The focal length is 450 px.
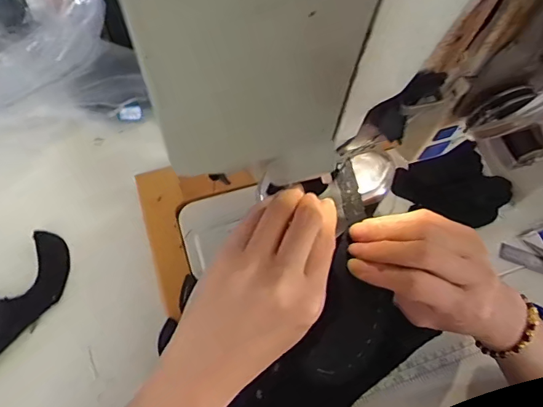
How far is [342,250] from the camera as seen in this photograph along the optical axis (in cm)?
29.2

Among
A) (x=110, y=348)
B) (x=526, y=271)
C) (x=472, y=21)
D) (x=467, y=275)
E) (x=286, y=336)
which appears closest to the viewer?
(x=472, y=21)

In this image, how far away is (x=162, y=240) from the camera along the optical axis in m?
0.49

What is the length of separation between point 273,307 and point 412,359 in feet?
0.91

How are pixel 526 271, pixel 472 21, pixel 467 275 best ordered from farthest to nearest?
pixel 526 271 > pixel 467 275 > pixel 472 21

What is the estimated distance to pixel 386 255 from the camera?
10.77 inches

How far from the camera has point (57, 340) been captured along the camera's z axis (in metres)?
0.45

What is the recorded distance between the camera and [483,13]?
5.52 inches

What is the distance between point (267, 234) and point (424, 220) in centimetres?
10.2

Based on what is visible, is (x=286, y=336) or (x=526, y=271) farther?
(x=526, y=271)

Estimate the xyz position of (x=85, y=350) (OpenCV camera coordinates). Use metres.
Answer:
(-0.179, 0.141, 0.449)

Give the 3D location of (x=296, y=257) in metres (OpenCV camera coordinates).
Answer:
(0.014, 0.029, 0.241)

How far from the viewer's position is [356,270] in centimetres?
28.2

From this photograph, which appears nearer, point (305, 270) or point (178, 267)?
point (305, 270)

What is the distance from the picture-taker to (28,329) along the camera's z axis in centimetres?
46.2

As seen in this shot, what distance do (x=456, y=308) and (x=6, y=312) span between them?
0.42 meters

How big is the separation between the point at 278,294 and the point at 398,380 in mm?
274

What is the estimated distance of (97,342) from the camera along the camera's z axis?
0.45 m

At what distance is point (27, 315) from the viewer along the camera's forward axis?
0.47 m

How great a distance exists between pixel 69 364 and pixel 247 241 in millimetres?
298

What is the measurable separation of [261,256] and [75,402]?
298mm

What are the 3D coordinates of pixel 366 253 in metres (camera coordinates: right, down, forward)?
(0.060, 0.031, 0.282)

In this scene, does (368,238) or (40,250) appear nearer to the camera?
(368,238)
